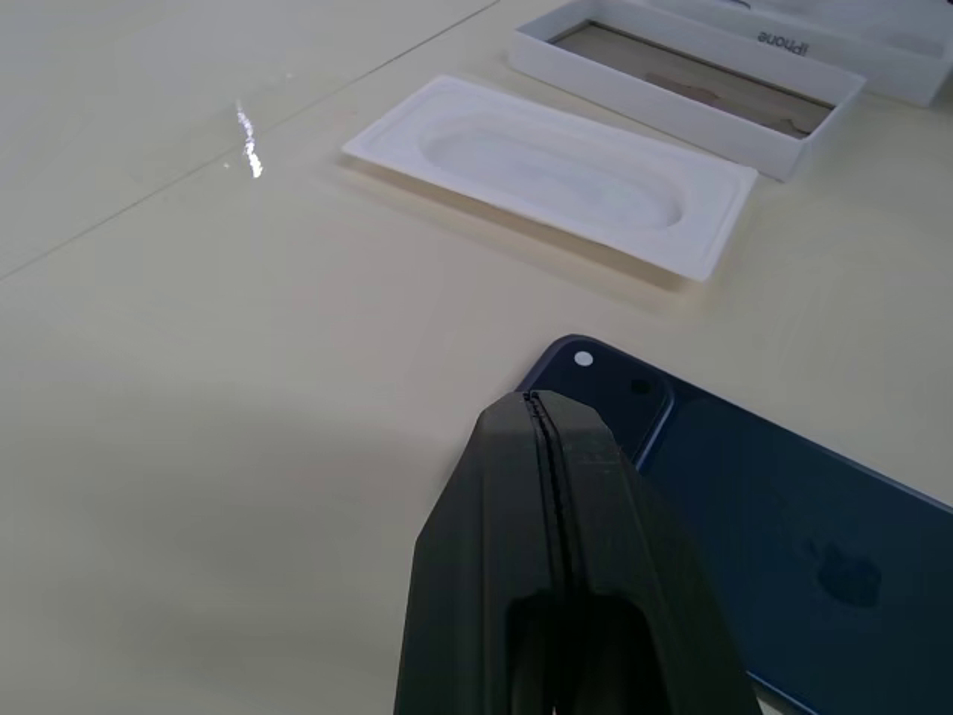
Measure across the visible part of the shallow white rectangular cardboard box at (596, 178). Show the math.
Actual size ≈ 17.1 cm
Endpoints: (398, 107), (733, 228)
Size in pixels = √((733 - 398)² + (228 - 107)²) = 356 px
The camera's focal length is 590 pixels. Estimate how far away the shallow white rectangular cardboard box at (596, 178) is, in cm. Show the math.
Distance from the camera = focal length · actual size / size in pixels = 590 · 17.1 / 356 = 28.3 cm
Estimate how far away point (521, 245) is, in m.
0.239
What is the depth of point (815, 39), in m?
0.360
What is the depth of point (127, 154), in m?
0.268
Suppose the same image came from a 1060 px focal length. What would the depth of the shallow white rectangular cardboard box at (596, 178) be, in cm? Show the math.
Distance from the camera = focal length · actual size / size in pixels = 1060 · 17.1 / 356 = 50.9 cm
